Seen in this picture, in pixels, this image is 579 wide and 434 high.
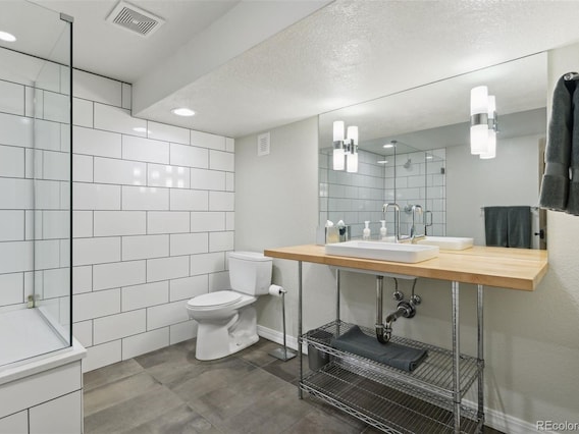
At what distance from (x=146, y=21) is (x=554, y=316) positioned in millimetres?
2568

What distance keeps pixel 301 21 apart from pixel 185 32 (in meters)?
0.86

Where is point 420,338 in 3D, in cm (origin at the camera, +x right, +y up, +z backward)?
(82, -76, -199)

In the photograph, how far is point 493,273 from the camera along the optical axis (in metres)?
1.23

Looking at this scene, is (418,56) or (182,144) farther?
(182,144)

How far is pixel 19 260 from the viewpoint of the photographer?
1737 mm

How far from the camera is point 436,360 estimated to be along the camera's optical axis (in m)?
1.91

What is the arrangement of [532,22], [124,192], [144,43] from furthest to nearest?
[124,192] > [144,43] > [532,22]

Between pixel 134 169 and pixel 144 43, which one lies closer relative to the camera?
pixel 144 43

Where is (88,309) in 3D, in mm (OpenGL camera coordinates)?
(-1464, -669, -2201)

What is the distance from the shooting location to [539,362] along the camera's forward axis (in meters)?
1.60

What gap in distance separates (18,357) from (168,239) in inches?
58.5

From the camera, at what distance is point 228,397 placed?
194 cm

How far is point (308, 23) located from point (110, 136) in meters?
1.78

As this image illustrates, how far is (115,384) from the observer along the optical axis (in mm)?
2054

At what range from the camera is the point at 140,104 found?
7.69ft

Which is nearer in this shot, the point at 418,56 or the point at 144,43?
the point at 418,56

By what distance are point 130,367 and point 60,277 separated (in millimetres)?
1193

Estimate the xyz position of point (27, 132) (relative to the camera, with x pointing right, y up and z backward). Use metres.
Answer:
(-1.51, 0.48, -1.72)

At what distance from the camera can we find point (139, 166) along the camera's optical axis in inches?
97.5

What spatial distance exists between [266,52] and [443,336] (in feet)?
6.17

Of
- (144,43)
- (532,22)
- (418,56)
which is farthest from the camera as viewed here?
(144,43)

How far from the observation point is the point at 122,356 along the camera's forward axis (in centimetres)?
238
